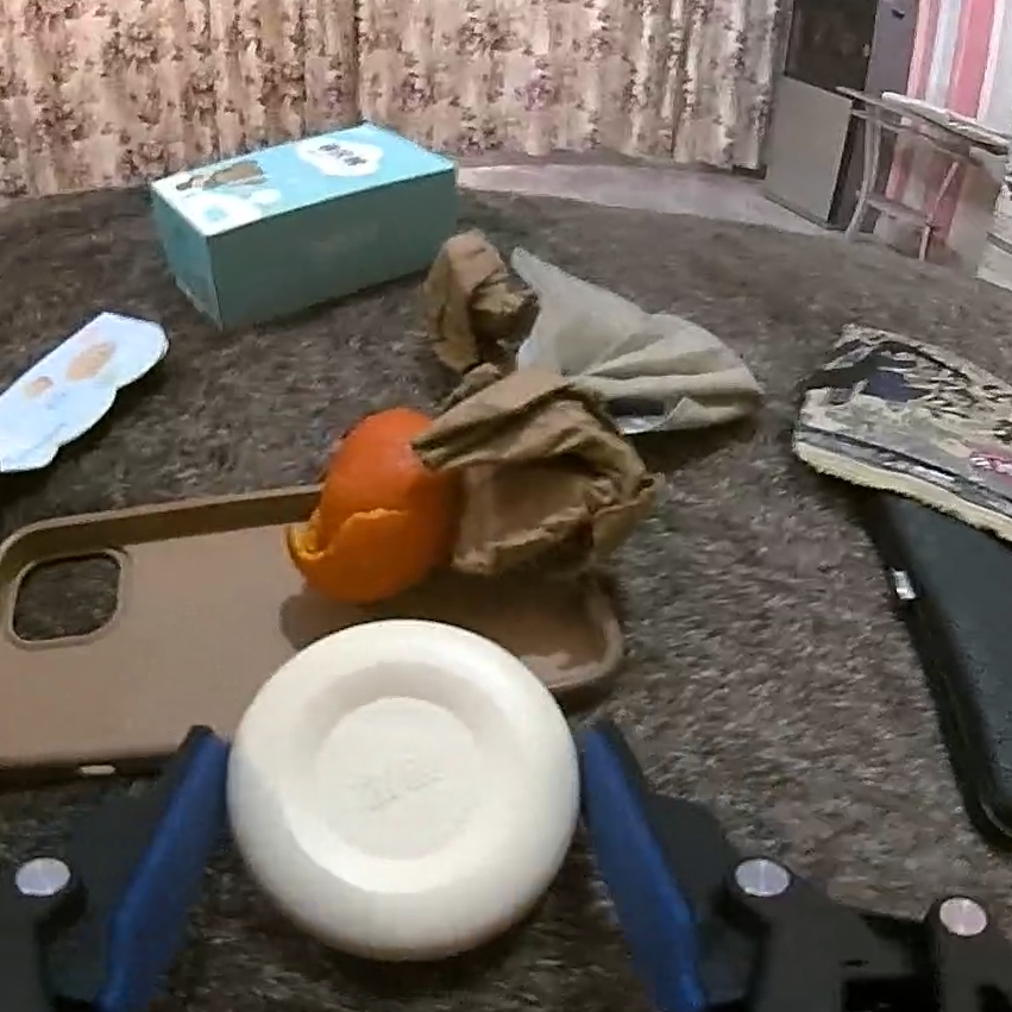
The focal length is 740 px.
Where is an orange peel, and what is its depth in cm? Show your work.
Location: (378, 519)
Edges: (324, 478), (451, 546)
Apparent span = √((451 − 324)² + (546 − 478)²) = 144 px
Physical span ≈ 3.1 cm
Depth = focal length × physical span ÷ apparent span = 740 × 3.1 ÷ 144 = 15.9 cm
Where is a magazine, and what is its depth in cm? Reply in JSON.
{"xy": [918, 441], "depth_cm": 18.3}
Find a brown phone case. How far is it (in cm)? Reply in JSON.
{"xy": [158, 632], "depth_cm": 16.4}
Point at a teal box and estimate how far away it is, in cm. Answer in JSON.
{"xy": [301, 233], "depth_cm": 25.0}
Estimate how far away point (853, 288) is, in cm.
28.6
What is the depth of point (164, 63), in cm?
170.3
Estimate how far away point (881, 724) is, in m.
0.140
